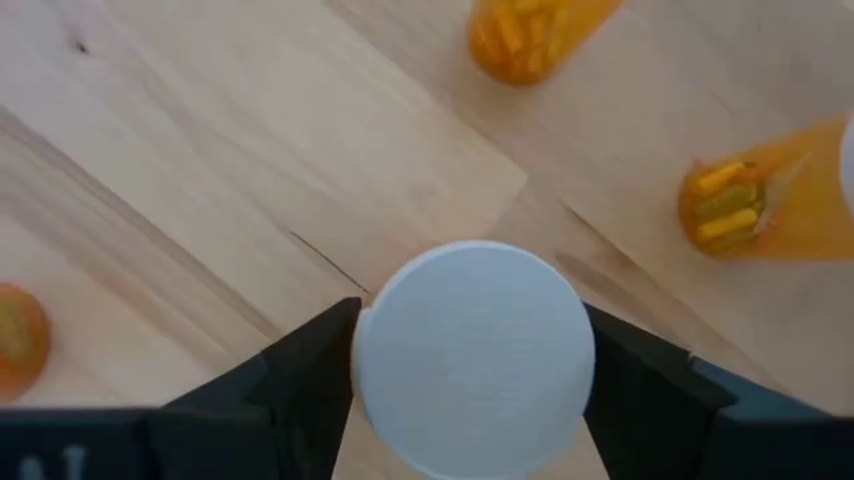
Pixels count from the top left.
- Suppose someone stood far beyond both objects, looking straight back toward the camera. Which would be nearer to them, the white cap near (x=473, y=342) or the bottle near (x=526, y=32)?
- The bottle
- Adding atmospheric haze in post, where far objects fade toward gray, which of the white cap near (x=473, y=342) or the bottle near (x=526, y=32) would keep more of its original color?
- The white cap
